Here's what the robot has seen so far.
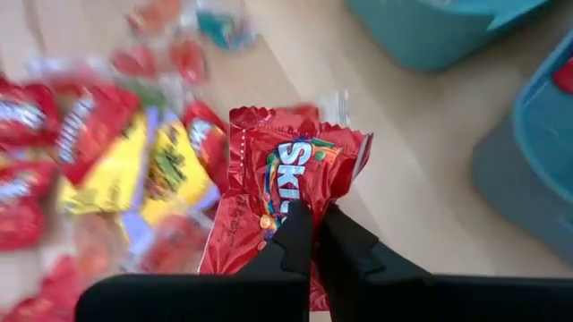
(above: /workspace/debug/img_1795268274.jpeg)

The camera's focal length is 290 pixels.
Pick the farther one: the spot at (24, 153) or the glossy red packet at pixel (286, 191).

The spot at (24, 153).

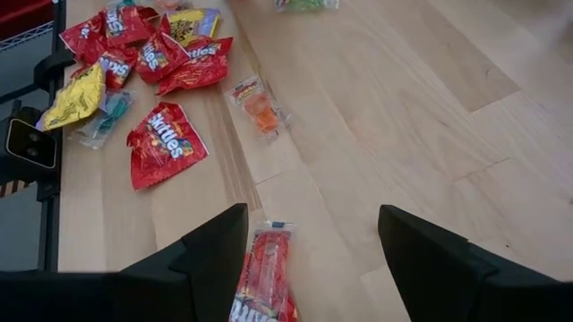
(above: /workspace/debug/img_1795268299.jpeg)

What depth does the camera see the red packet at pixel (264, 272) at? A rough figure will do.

About 20 centimetres.

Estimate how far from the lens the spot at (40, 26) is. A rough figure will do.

About 136 centimetres.

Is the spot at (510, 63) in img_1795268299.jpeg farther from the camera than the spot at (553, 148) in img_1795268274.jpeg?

Yes.

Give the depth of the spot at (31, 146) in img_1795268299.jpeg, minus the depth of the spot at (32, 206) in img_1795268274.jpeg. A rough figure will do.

5 centimetres.

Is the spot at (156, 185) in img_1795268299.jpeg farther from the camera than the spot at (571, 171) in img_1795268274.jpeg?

Yes.

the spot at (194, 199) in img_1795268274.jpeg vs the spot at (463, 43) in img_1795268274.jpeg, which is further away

The spot at (194, 199) in img_1795268274.jpeg.

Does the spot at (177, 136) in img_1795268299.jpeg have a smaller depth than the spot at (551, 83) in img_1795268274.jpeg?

No.

